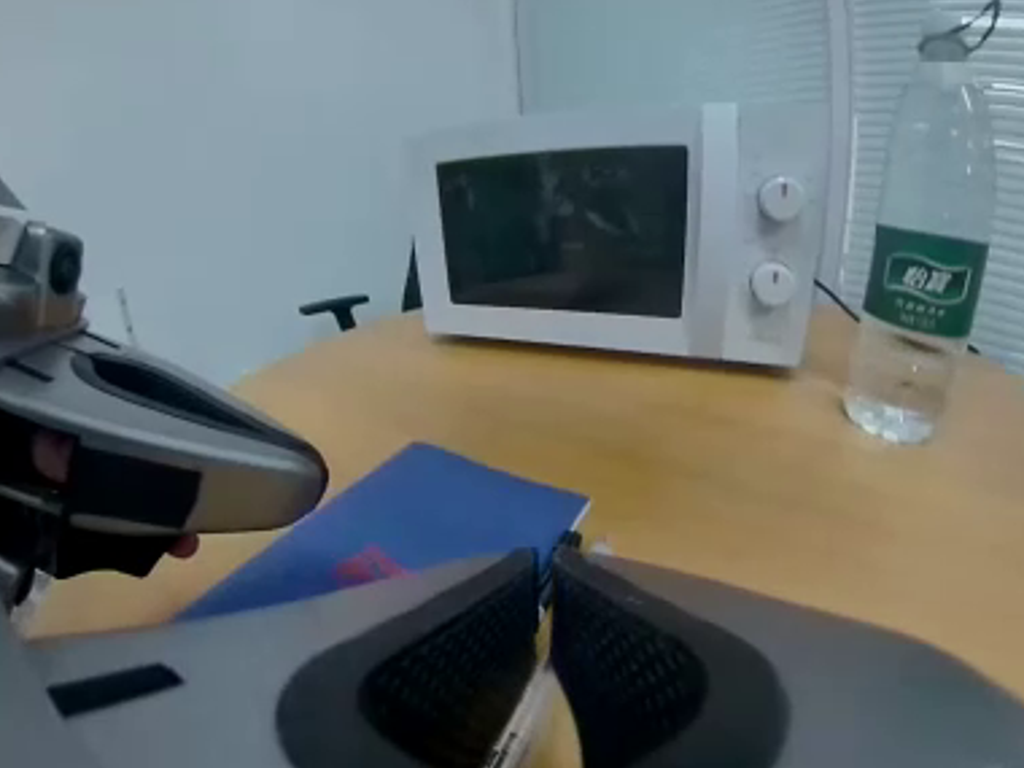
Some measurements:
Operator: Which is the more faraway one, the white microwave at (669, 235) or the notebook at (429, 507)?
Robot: the white microwave
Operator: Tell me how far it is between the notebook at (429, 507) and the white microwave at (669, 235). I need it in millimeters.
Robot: about 303 millimeters
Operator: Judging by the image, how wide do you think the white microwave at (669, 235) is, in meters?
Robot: about 0.229 meters
